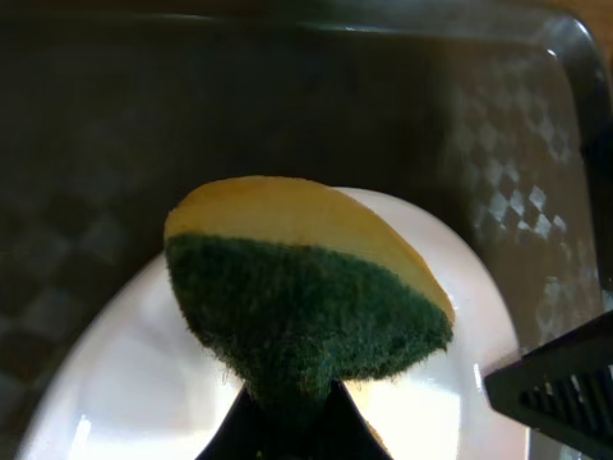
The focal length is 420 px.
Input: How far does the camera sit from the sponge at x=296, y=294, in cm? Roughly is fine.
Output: 7 centimetres
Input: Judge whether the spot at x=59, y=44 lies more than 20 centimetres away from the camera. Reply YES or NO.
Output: NO
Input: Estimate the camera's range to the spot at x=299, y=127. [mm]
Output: 154 millimetres
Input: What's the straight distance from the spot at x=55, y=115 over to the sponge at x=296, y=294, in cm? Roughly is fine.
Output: 9 centimetres
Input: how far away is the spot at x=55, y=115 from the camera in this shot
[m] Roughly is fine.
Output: 0.11 metres
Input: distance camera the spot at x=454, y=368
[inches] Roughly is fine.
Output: 7 inches
